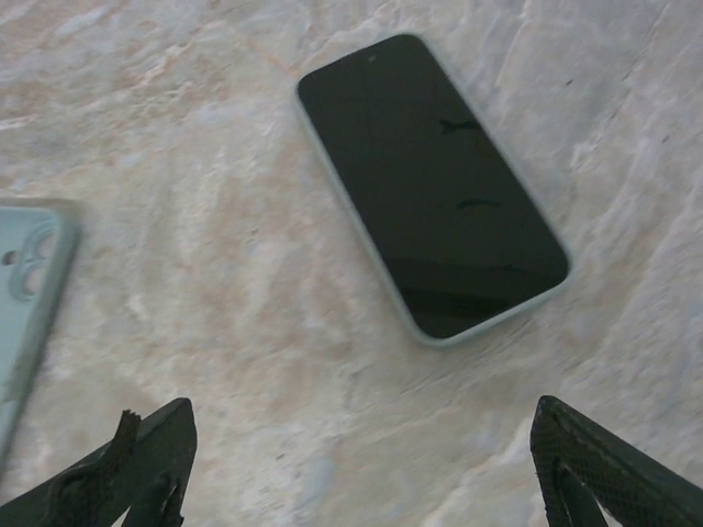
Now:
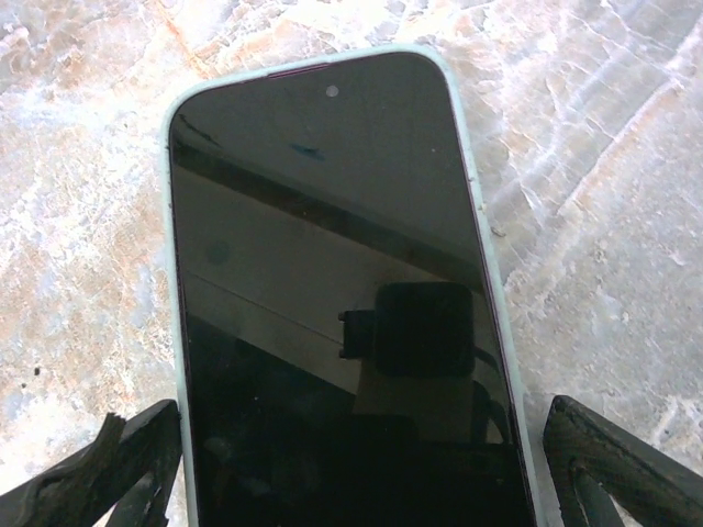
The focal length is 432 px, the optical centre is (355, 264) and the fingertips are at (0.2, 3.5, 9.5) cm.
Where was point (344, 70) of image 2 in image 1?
[372, 49]
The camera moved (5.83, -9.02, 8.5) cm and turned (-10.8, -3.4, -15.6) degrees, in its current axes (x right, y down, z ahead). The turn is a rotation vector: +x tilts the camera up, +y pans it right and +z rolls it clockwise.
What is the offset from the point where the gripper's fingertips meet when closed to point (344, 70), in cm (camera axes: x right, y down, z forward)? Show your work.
In image 1: (372, 49)
Lens distortion: small
With the camera's turn undone = (372, 49) rotated by (10.8, 3.4, 15.6) degrees = (478, -47)
Disparity in x = 478 - 344 = 134 px
Pixels from centre = 478 - 355 = 123 px
Depth = (focal length · move right - pixels from centre · move ahead) / disparity = (432 · 5.83 - 123 · 8.5) / 134 = (2518.56 - 1045.5) / 134 = 1473.06 / 134 = 11.0 cm
Right of the camera = (x - centre x) · depth / focal length = (344 - 355) · 11.0 / 432 = -0.3 cm
Down from the camera = (y - centre y) · depth / focal length = (70 - 264) · 11.0 / 432 = -4.9 cm
From the fingertips = (right, down, depth) - fingertips = (-0.3, -4.9, 11.0) - (0.2, 3.5, 9.5) = (-0.5, -8.4, 1.5) cm
Is that point where the fingertips would close? no
